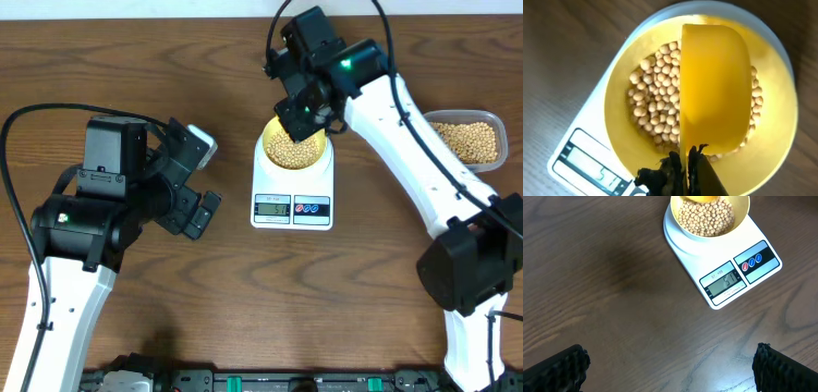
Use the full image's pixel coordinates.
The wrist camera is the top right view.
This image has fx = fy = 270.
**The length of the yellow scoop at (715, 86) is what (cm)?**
Roughly 5.6 cm at its longest.

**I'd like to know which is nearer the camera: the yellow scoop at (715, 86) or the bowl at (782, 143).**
It's the yellow scoop.

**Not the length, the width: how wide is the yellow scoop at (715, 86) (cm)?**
Approximately 3.2 cm.

